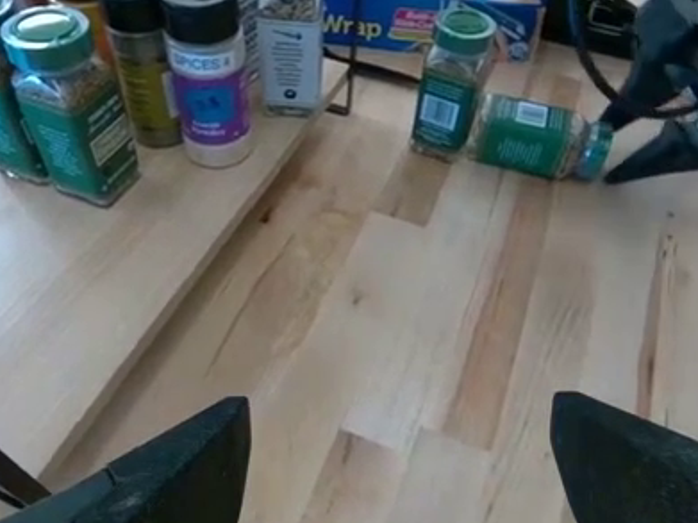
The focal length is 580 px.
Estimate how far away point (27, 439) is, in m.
0.279
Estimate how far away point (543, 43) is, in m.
0.612
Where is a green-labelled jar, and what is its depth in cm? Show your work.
Position in the image: (534, 138)
Edge pixels: (477, 124), (607, 156)
Apparent size = sqrt((607 - 477)**2 + (156 - 124)**2) = 134 px
True size ~ 10.7 cm
Distance from the camera = focal length * true size / apparent size = 580 * 10.7 / 134 = 46.3 cm
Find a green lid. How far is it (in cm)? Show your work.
Position in the image: (45, 34)
Edge pixels: (4, 39), (91, 39)
Apparent size = 91 - 4 = 87 px
True size ~ 4.2 cm
Distance from the camera = focal length * true size / apparent size = 580 * 4.2 / 87 = 28.0 cm
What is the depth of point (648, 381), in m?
0.369
